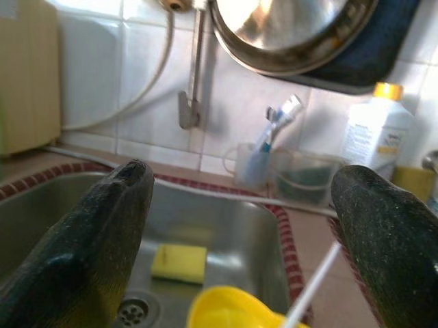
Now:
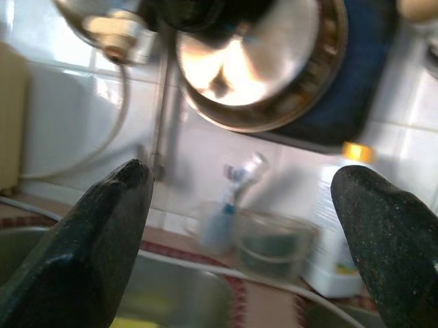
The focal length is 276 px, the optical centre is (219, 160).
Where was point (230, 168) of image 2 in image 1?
[269, 109]
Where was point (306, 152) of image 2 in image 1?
[335, 94]
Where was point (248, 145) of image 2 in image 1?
[279, 89]
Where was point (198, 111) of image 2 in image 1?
[233, 56]
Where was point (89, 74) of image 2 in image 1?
[121, 22]
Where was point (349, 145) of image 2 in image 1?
[380, 85]
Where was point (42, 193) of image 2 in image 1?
[84, 143]
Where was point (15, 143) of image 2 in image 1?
[56, 95]
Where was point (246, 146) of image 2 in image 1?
[277, 90]
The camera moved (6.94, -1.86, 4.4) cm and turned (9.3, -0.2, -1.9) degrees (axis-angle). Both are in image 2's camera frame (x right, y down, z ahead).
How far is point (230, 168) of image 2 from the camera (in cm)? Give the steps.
Same point in image 1: (269, 109)
Lens distortion: small
Without the rotation = (269, 109) rotated by (-9.3, 0.2, 1.9) degrees = (270, 156)
Shift in x = 270 - 230 = 40 px
Pixels from centre = 270 - 219 = 51 px
Depth = (focal length * move right - pixels from centre * move ahead) / shift = (276 * 6.94 - 51 * 4.4) / 40 = (1915.44 - 224.4) / 40 = 1691.04 / 40 = 42.3 cm
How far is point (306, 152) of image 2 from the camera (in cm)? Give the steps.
Same point in image 1: (335, 94)
Lens distortion: small
Without the rotation = (335, 94) rotated by (-9.3, 0.2, 1.9) degrees = (335, 144)
Shift in x = 335 - 306 = 29 px
Pixels from centre = 335 - 219 = 116 px
Depth = (focal length * move right - pixels from centre * move ahead) / shift = (276 * 6.94 - 116 * 4.4) / 29 = (1915.44 - 510.4) / 29 = 1405.04 / 29 = 48.4 cm
